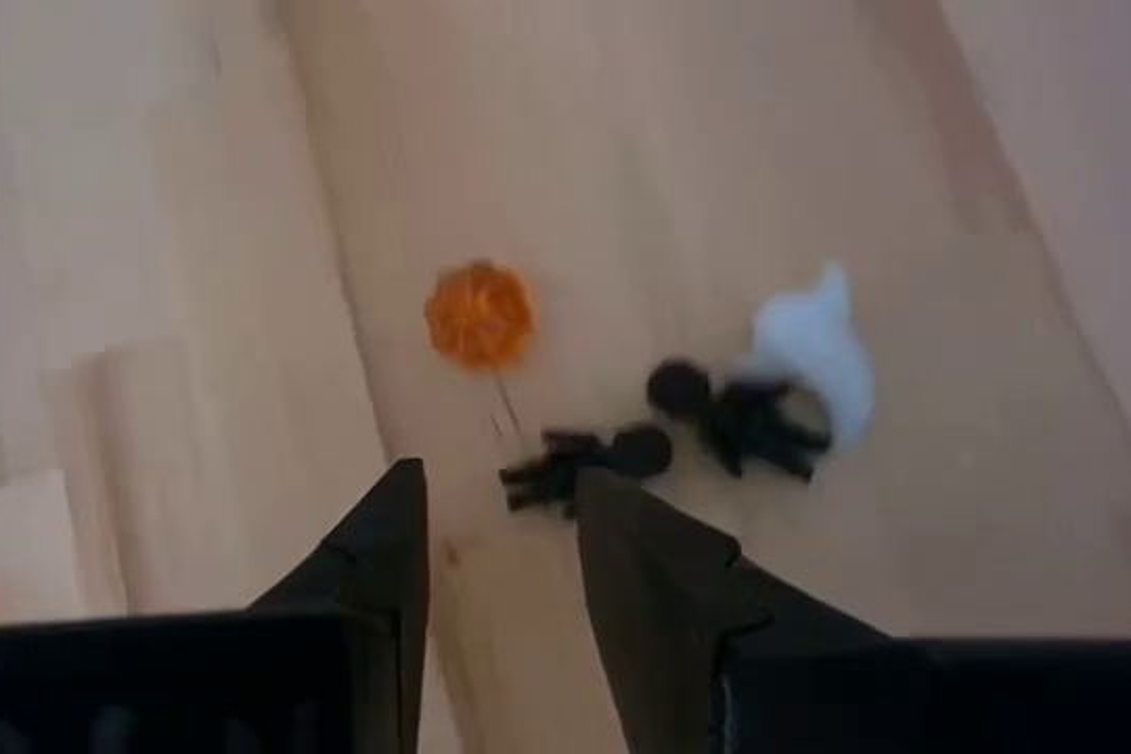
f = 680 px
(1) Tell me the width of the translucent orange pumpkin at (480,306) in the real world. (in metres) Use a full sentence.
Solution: The translucent orange pumpkin at (480,306) is approximately 0.023m in width.
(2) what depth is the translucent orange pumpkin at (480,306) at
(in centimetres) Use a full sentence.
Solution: The camera sees the translucent orange pumpkin at (480,306) at a depth of 14.8cm.
